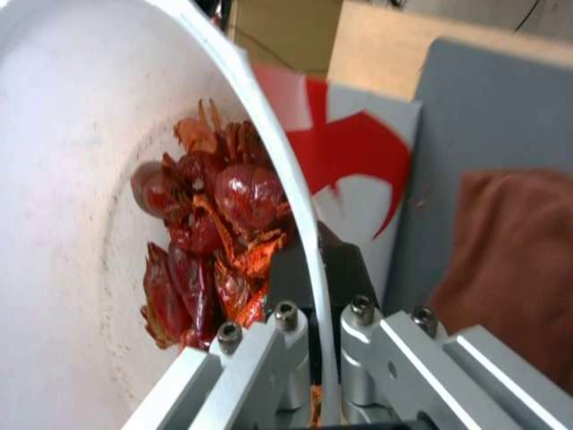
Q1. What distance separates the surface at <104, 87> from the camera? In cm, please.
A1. 16.0 cm

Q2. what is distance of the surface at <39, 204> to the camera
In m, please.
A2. 0.176 m

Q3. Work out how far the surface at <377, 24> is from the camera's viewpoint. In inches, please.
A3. 17.5 in

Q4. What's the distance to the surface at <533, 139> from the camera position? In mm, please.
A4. 243 mm

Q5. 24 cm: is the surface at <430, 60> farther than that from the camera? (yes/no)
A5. yes

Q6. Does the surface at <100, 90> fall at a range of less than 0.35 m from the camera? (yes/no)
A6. yes

